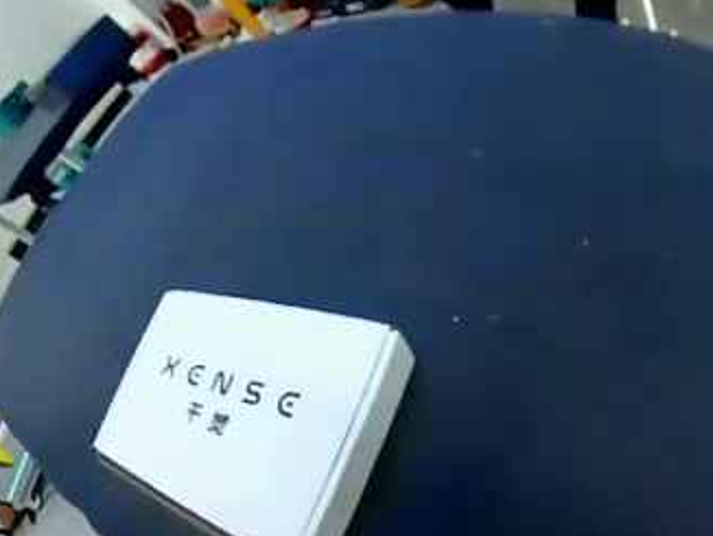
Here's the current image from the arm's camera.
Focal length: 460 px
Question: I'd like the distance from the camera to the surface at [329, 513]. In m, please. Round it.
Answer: 0.21m

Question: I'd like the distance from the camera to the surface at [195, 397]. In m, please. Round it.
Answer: 0.28m

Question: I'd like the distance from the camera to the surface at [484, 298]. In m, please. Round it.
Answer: 0.29m

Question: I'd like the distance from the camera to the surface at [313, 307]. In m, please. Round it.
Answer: 0.34m

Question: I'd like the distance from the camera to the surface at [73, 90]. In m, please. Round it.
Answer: 1.16m

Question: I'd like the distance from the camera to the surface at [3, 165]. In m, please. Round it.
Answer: 1.32m

